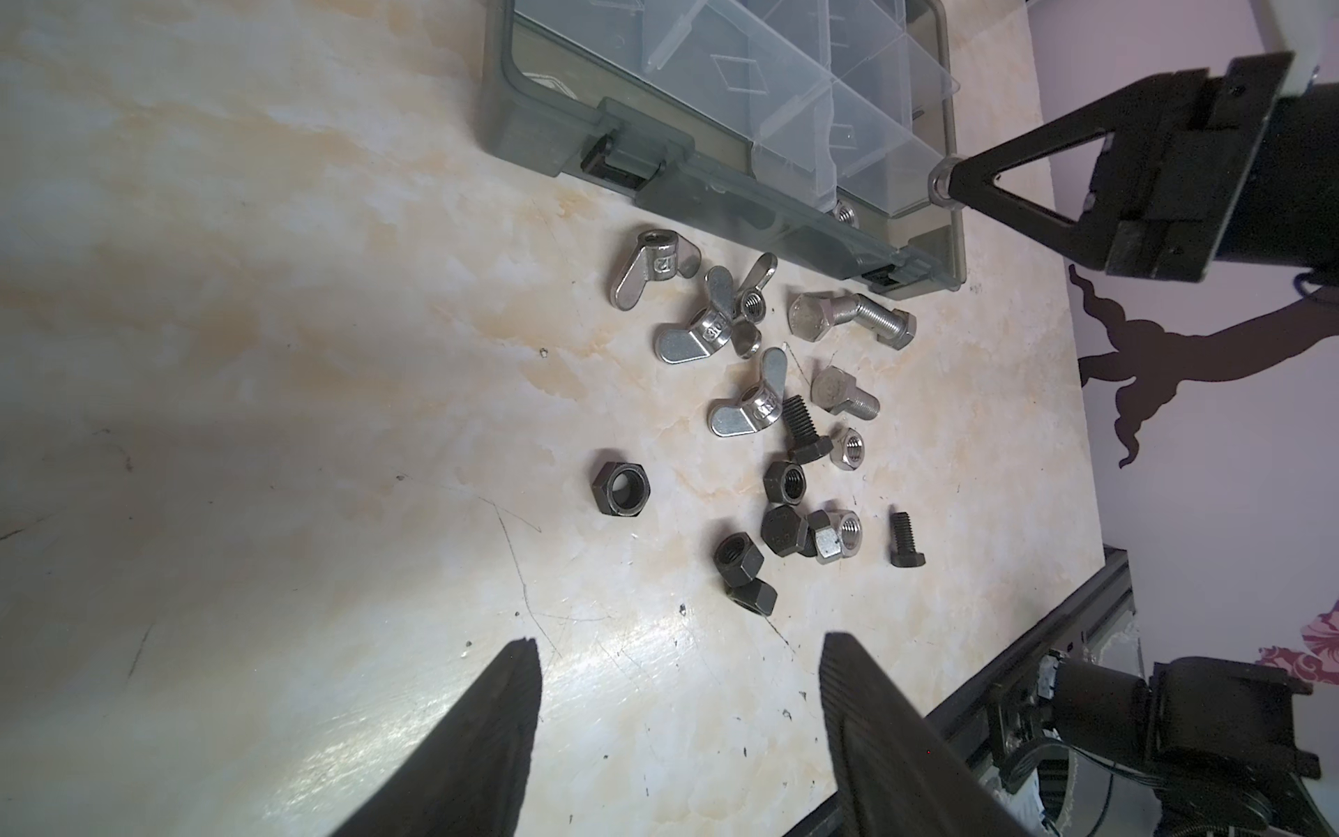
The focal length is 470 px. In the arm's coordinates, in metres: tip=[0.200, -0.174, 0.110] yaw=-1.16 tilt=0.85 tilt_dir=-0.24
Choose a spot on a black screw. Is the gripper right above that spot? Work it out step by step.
Black screw: pixel (904, 556)
Spot straight below the gripper: (526, 589)
Gap right in the picture ≈ 0.239 m
Gap up in the picture ≈ -0.006 m (measured in the arm's xy plane; from this camera angle, the point appears above the landing spot)
Picture right, in the arm's axes = (cos(yaw), sin(yaw)) = (cos(-1.16), sin(-1.16)) = (0.399, -0.917)
Picture up, in the arm's axes = (-sin(yaw), cos(yaw)) = (0.917, 0.399)
Move = gap right × picture right + gap up × picture up = 0.239 × (0.399, -0.917) + (-0.006) × (0.917, 0.399) = (0.090, -0.222) m
Goal = tip + move = (0.200, -0.174) + (0.090, -0.222) = (0.290, -0.396) m
Length of the move = √(0.090² + (-0.222)²) = 0.240 m
Lined up (within 0.02 m)? 0.240 ≥ 0.02, so no
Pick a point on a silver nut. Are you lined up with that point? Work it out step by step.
Silver nut: pixel (848, 443)
Spot straight below the gripper: (526, 589)
Gap right in the picture ≈ 0.193 m
Gap up in the picture ≈ 0.060 m
Picture right, in the arm's axes = (cos(yaw), sin(yaw)) = (cos(-1.16), sin(-1.16)) = (0.399, -0.917)
Picture up, in the arm's axes = (-sin(yaw), cos(yaw)) = (0.917, 0.399)
Move = gap right × picture right + gap up × picture up = 0.193 × (0.399, -0.917) + 0.060 × (0.917, 0.399) = (0.132, -0.153) m
Goal = tip + move = (0.200, -0.174) + (0.132, -0.153) = (0.332, -0.327) m
Length of the move = √(0.132² + (-0.153)²) = 0.202 m
Lined up (within 0.02 m)? 0.202 ≥ 0.02, so no
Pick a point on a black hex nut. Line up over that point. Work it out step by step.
Black hex nut: pixel (783, 480)
Spot straight below the gripper: (526, 589)
Gap right in the picture ≈ 0.127 m
Gap up in the picture ≈ 0.039 m
Picture right, in the arm's axes = (cos(yaw), sin(yaw)) = (cos(-1.16), sin(-1.16)) = (0.399, -0.917)
Picture up, in the arm's axes = (-sin(yaw), cos(yaw)) = (0.917, 0.399)
Move = gap right × picture right + gap up × picture up = 0.127 × (0.399, -0.917) + 0.039 × (0.917, 0.399) = (0.086, -0.101) m
Goal = tip + move = (0.200, -0.174) + (0.086, -0.101) = (0.286, -0.275) m
Length of the move = √(0.086² + (-0.101)²) = 0.133 m
Lined up already (within 0.02 m)? 0.133 ≥ 0.02, so no
